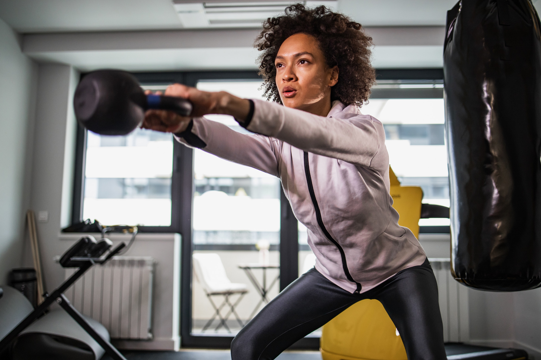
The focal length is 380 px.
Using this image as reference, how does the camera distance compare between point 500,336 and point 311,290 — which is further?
point 500,336

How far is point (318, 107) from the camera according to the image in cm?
121

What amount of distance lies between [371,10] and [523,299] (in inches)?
98.5

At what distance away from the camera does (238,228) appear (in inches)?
179

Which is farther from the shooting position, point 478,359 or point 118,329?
point 118,329

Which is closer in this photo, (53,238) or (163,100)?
(163,100)

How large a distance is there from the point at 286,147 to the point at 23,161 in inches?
116

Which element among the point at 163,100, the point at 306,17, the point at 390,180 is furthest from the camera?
the point at 390,180

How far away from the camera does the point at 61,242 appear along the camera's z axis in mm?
3194

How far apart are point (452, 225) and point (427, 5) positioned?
7.48 ft

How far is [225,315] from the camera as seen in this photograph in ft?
13.9

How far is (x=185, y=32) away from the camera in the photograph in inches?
120

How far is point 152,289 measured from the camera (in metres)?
3.08

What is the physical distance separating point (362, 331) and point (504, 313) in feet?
5.09

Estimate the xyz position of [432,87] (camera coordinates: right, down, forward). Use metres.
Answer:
(1.50, -0.86, 3.48)

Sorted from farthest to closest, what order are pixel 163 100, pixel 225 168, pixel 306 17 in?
pixel 225 168, pixel 306 17, pixel 163 100

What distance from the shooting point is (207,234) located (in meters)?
4.52

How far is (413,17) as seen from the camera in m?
2.85

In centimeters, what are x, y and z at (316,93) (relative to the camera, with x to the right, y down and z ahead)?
(14, -27, 117)

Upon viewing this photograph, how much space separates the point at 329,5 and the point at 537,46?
1.90m

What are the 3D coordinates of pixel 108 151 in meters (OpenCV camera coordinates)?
(-1.52, -0.27, 3.52)

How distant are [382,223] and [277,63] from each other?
1.96ft

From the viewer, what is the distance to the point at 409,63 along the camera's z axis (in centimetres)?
331
